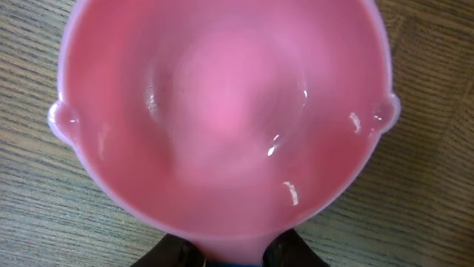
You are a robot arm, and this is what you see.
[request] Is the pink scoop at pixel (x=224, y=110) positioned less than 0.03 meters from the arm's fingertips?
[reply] nope
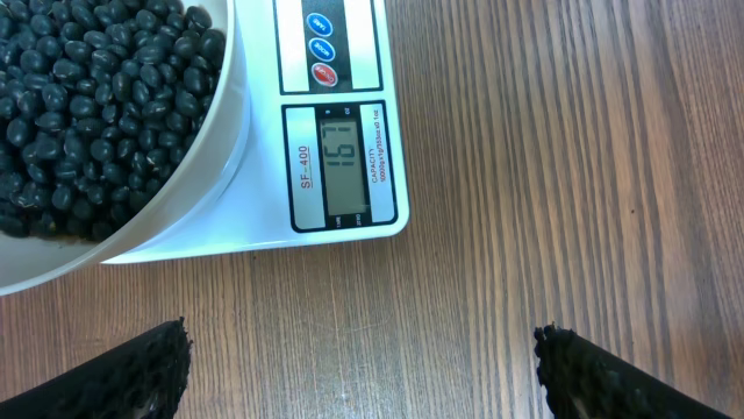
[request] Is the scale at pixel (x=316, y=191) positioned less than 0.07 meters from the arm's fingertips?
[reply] nope
